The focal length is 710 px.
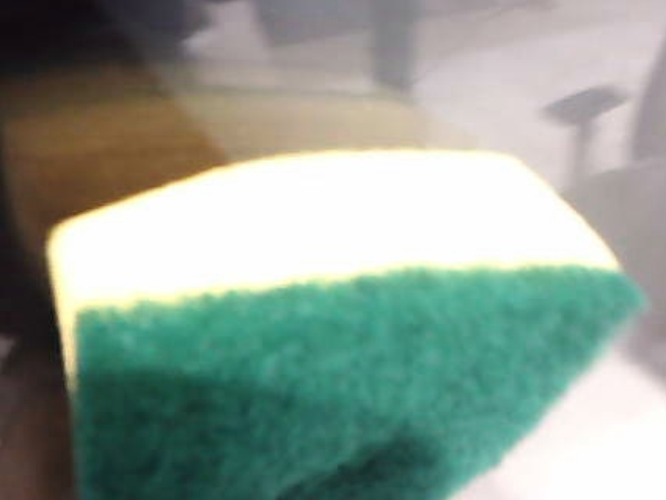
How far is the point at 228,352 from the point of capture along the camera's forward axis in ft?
0.272

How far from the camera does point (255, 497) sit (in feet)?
0.291

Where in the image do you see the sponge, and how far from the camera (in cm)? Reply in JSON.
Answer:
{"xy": [338, 365], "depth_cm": 9.0}

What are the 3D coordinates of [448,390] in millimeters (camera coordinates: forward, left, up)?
(99, -16, -19)

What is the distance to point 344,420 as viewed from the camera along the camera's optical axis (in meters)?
0.091

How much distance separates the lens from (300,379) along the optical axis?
0.285 ft

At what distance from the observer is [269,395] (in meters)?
0.085

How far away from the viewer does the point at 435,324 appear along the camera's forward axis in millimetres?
98

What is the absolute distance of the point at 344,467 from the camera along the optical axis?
0.099 meters

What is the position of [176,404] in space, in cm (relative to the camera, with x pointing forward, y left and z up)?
(8.1, 1.8, -1.8)

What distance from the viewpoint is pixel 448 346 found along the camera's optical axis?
3.87 inches
